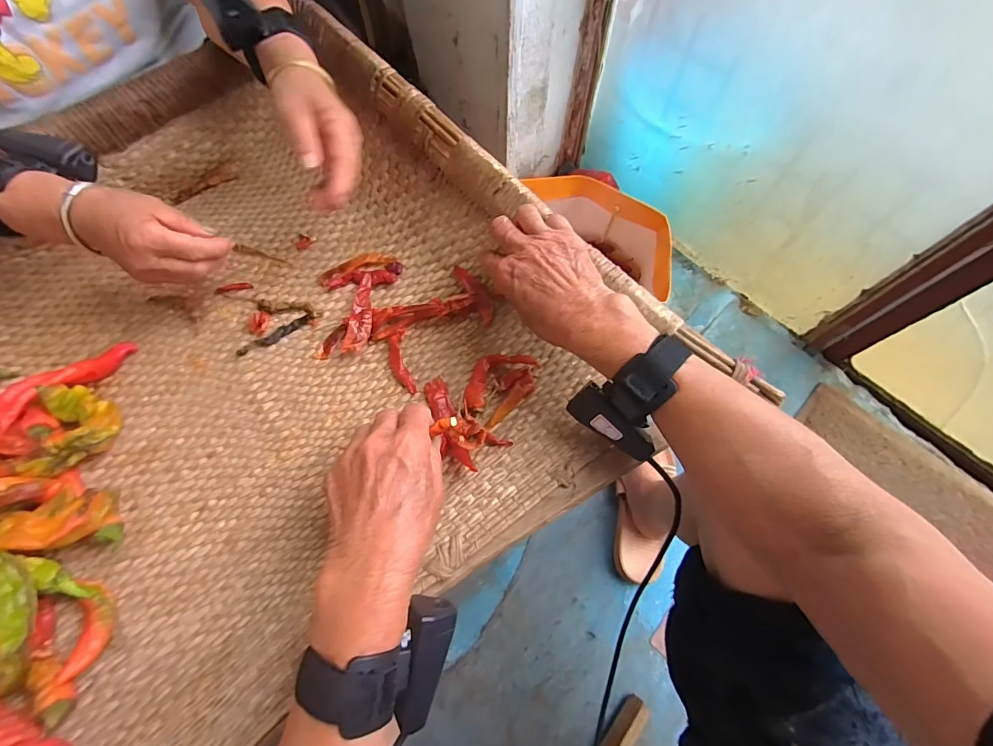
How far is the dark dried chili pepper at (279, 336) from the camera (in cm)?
43.2
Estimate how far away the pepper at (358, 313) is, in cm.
43.5
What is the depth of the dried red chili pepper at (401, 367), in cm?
41.1
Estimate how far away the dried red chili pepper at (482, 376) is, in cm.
39.9
